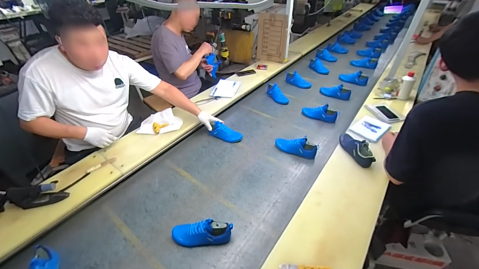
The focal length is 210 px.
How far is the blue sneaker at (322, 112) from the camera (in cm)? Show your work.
Edge pixels: (302, 108), (337, 116)
True size across the view ≈ 24.5 cm
Size in the image = √((337 − 302)² + (116 − 108)²) = 36 px
Distance = focal length × true size / size in the image = 210 × 24.5 / 36 = 142.9 cm
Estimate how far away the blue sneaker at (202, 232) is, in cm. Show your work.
Edge pixels: (171, 233), (232, 228)
True size across the view ≈ 23.5 cm
Size in the image = √((232 − 171)² + (233 − 228)²) = 61 px
Distance = focal length × true size / size in the image = 210 × 23.5 / 61 = 80.9 cm
